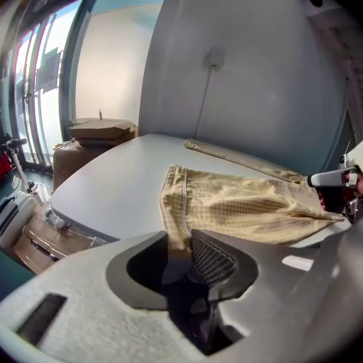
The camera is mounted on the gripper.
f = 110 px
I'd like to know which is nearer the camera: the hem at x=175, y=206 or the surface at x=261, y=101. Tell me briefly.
The hem at x=175, y=206, I think.

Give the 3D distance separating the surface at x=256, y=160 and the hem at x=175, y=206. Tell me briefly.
Estimated: 566 millimeters.

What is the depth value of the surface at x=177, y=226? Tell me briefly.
122 millimeters from the camera.

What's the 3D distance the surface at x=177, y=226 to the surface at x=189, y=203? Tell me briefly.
About 38 millimeters, straight-line.

